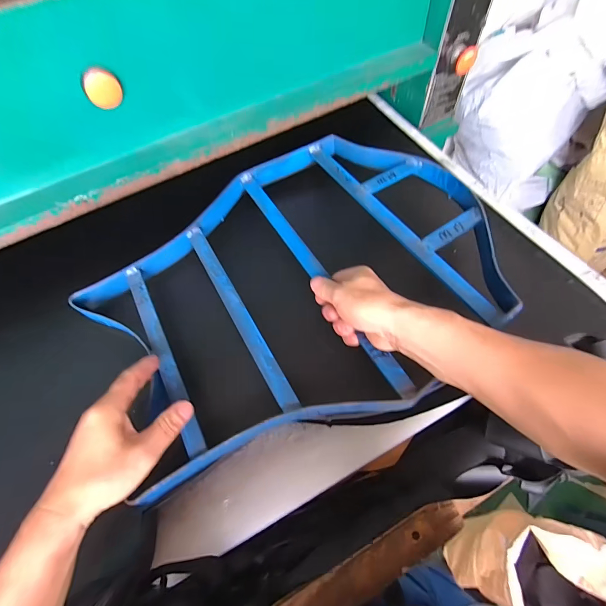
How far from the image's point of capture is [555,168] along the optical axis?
1375mm

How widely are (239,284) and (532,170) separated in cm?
130.7

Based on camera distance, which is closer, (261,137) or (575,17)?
(261,137)

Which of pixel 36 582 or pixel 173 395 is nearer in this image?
pixel 36 582

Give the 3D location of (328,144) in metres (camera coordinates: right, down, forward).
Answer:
(0.040, -0.252, 0.546)

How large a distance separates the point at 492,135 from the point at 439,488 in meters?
1.313

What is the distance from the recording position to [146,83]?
489 millimetres

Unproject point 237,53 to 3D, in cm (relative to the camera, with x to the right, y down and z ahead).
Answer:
(-9.9, -37.7, 51.8)

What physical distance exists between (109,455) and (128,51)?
1.578 feet

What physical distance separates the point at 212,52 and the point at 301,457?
1.874 feet

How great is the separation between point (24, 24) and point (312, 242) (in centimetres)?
45.5

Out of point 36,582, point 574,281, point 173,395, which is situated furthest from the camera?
point 574,281

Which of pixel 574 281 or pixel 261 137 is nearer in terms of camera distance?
pixel 574 281

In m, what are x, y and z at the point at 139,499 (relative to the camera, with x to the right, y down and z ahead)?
(-0.155, 0.187, 0.325)

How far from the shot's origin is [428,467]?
41.7 cm

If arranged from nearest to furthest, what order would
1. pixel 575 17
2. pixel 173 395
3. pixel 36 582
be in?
1. pixel 36 582
2. pixel 173 395
3. pixel 575 17

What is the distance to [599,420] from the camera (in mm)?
239

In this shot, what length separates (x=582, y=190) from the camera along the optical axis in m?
1.201

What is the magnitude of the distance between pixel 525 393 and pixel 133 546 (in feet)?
1.264

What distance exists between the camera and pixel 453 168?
609mm

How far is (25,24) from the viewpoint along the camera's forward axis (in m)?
0.356

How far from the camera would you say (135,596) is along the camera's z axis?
31.5cm

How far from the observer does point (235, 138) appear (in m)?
0.502
